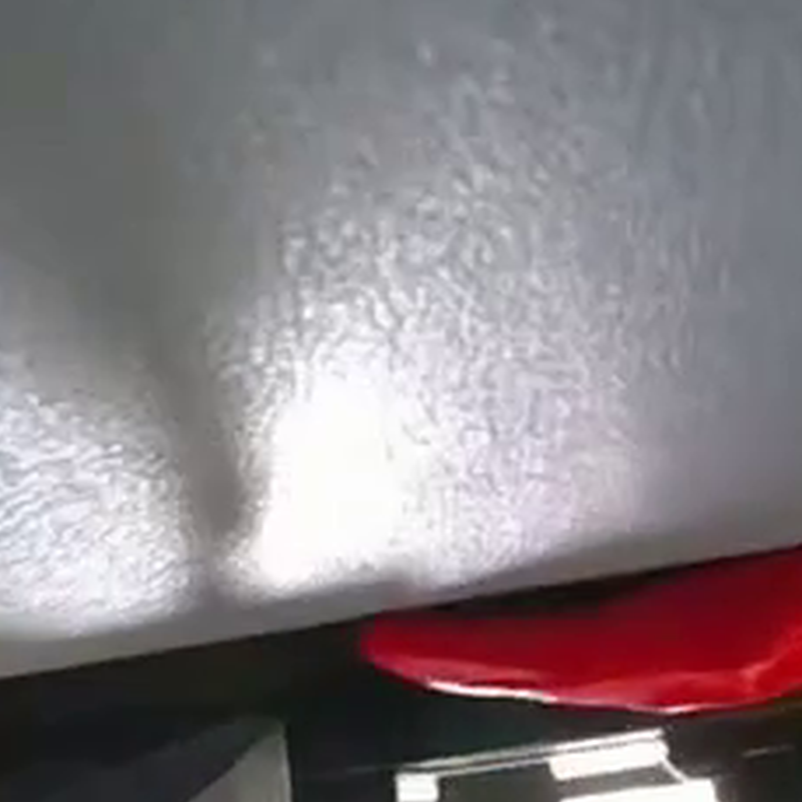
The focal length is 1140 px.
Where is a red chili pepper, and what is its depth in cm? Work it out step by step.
Pixel: (642, 635)
Opposite edges: (667, 576), (689, 711)
Apparent span = √((689 − 667)² + (711 − 576)²) = 137 px
Real span ≈ 1.4 cm
Distance = focal length × real span ÷ apparent span = 1140 × 1.4 ÷ 137 = 11.6 cm
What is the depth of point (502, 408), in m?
0.065
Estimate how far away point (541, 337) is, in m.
0.056
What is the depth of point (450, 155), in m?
0.040
